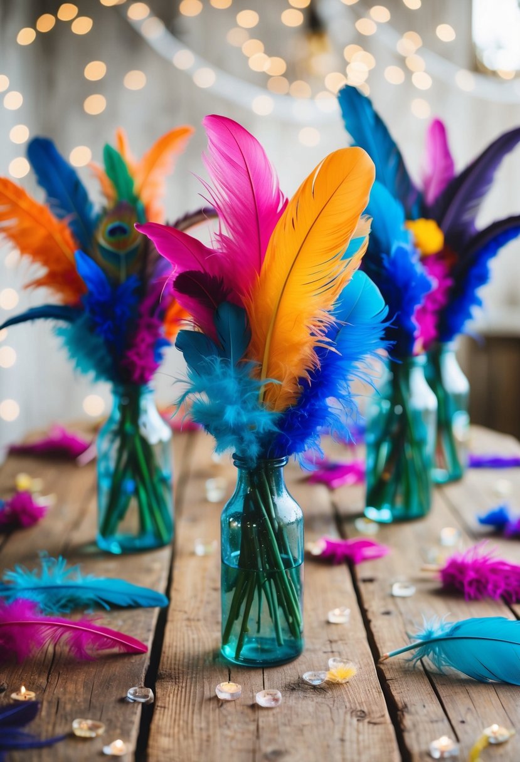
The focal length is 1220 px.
**Question:** How long does the teal glass bottle vase at (261, 568) measure from end to end?
(1) 16 cm
(2) 27 cm
(3) 45 cm
(4) 75 cm
**Answer:** 1

**Question:** Please tell me how long the feather bouquet at (271, 356) is.
(1) 39 cm
(2) 81 cm
**Answer:** 1

**Question:** Quick one: is the magenta feather at (241, 195) under 2 cm wide?
(1) Yes
(2) No
**Answer:** 2

**Question:** How far back from the lens is the teal glass bottle vase at (261, 568)?
(1) 65 cm
(2) 93 cm
**Answer:** 2

**Question:** What would you say the width of the teal glass bottle vase at (261, 568) is?
(1) 6 cm
(2) 13 cm
**Answer:** 1

